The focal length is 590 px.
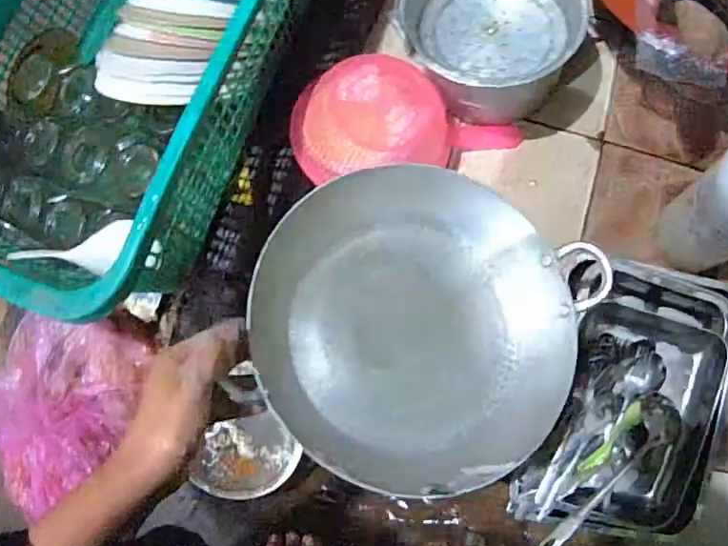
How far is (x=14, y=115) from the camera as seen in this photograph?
642mm

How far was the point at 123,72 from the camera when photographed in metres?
0.591

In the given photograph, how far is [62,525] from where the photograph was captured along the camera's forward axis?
0.320 m

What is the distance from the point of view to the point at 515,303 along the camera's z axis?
53.2 centimetres

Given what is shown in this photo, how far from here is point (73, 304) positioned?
0.502 metres

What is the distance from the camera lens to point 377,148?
66.3 centimetres

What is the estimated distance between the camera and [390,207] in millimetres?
544

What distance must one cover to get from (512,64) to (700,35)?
0.883 feet

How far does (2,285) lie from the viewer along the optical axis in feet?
1.680

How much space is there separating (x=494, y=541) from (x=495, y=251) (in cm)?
39.6

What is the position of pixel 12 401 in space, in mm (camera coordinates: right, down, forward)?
(-462, 169, 655)

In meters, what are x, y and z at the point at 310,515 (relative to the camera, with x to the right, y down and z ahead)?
(-0.073, 0.305, 0.696)

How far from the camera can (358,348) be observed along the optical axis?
514mm

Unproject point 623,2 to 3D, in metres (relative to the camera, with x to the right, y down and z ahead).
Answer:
(0.299, -0.319, 0.588)
